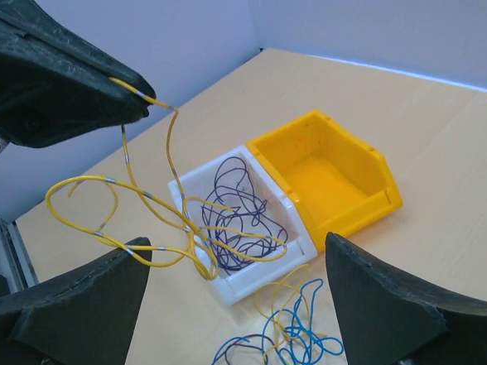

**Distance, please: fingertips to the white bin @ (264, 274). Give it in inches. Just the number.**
8.9

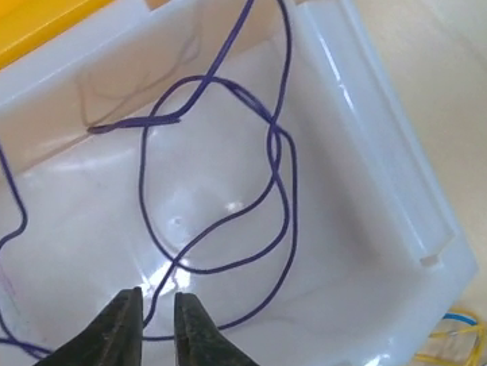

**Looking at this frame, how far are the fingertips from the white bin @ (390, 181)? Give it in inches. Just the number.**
3.3

